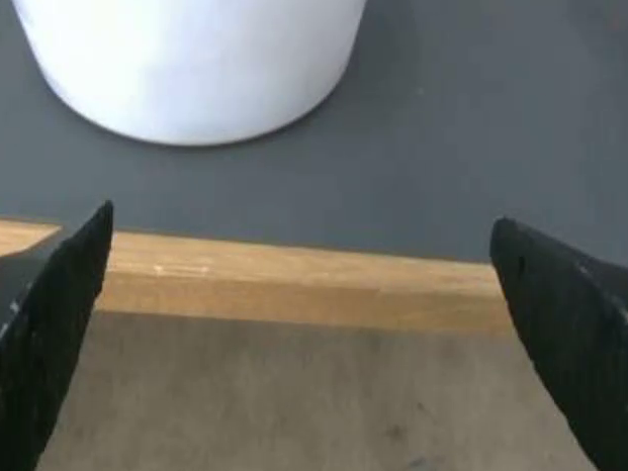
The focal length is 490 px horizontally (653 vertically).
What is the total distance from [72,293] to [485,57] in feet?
0.985

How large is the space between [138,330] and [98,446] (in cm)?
22.8

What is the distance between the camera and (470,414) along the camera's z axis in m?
1.110

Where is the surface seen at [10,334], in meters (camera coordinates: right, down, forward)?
(-0.052, 0.013, 0.079)

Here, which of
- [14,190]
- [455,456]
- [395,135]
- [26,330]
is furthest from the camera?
[455,456]

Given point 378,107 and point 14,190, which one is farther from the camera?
point 378,107

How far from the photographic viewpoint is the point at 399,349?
3.887 feet

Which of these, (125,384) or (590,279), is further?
(125,384)

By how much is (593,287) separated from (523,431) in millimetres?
1122

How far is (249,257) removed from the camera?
8.64 inches

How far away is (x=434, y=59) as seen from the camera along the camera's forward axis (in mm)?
326

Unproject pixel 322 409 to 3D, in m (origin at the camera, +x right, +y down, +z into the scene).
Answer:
(0.013, 0.284, 1.081)

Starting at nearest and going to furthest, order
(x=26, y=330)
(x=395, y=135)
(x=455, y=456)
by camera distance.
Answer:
(x=26, y=330)
(x=395, y=135)
(x=455, y=456)

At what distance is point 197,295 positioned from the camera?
0.709 ft

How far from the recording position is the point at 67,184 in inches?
8.88

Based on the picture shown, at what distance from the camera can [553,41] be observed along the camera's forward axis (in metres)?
0.357

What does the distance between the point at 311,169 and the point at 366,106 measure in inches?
2.18

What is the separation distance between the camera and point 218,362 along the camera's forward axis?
112.3cm

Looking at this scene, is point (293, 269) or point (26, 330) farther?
point (293, 269)

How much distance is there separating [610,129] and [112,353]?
1.064 meters

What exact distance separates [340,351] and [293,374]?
0.393ft

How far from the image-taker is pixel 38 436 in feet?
0.289

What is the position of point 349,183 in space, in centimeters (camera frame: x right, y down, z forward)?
(1.7, -1.9, 25.2)
